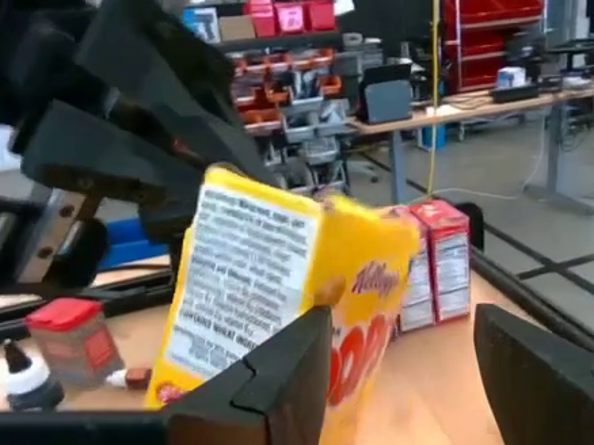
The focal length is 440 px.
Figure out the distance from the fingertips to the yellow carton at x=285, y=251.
3.4 centimetres.

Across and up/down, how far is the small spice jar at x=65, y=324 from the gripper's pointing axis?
29.8 centimetres left and 16.5 centimetres down.

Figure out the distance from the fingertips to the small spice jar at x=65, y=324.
43.8 centimetres.

